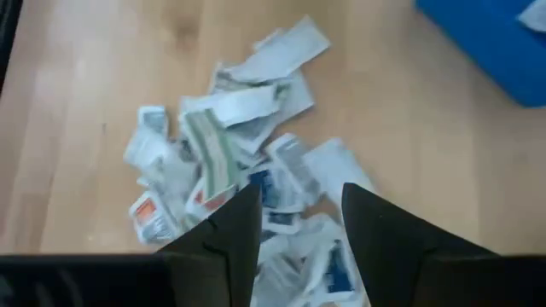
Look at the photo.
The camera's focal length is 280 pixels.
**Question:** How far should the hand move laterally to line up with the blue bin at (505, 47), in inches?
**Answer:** 5.5 inches to the right

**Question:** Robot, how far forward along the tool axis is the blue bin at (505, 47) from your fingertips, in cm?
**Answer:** 9.6 centimeters

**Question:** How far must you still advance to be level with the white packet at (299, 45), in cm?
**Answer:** 16.7 centimeters

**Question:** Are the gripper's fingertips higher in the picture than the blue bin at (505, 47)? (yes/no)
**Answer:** no

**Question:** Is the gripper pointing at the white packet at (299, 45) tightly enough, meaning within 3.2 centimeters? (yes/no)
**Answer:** no

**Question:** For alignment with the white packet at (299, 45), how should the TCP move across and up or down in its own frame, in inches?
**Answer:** 0.4 inches to the right, then 2.4 inches up

